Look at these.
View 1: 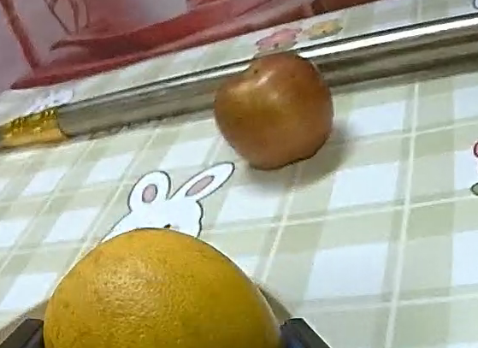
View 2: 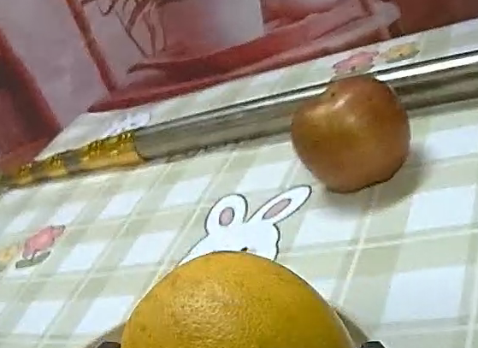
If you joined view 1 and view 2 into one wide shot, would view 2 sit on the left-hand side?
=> yes
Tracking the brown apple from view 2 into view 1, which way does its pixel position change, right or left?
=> left
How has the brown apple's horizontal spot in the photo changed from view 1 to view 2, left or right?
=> right
